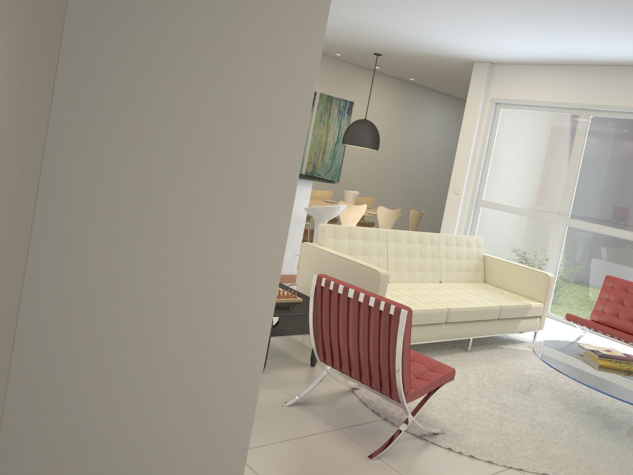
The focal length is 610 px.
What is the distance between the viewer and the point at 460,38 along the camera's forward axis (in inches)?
286

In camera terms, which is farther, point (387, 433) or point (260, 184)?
point (387, 433)

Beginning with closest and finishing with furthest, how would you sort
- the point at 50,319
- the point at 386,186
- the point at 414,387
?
the point at 50,319 → the point at 414,387 → the point at 386,186

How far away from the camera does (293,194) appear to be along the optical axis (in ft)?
6.73

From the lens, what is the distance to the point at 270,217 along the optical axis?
2.01 meters

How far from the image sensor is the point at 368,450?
132 inches

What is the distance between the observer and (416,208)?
12.8 metres

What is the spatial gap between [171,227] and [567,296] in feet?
22.3

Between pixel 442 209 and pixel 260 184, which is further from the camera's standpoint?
pixel 442 209

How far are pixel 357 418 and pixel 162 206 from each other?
2.40 meters

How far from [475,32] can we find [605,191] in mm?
2468

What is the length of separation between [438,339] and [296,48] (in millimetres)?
3706

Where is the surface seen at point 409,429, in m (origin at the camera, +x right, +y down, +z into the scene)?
(0.55, 1.13, 3.69)

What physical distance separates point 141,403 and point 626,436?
11.9 ft

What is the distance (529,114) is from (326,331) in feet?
18.4

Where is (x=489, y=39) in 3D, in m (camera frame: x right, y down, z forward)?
(2.05, -2.34, 7.01)

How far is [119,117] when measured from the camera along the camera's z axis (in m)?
1.62

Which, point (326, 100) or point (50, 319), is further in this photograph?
point (326, 100)

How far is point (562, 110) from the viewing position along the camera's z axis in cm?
765

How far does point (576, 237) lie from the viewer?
7.48m

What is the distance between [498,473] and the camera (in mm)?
3381

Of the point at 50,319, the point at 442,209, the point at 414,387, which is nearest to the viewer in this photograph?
the point at 50,319

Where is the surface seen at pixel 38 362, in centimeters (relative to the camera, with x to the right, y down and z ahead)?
(-73, 33, 165)
